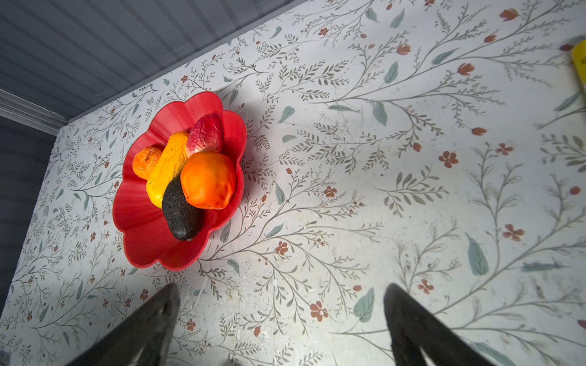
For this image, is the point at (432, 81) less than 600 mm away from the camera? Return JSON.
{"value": true}

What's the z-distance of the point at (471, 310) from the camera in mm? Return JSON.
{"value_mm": 184}

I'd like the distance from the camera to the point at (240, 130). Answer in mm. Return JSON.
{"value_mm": 283}

